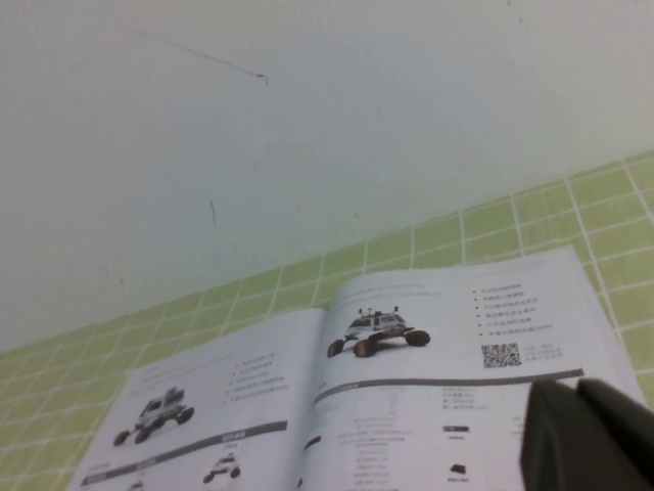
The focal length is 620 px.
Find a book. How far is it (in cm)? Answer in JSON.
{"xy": [393, 391], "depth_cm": 41.1}
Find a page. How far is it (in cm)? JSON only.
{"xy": [209, 418], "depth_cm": 47.1}
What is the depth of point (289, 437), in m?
0.42
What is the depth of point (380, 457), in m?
0.37
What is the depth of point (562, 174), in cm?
56.1
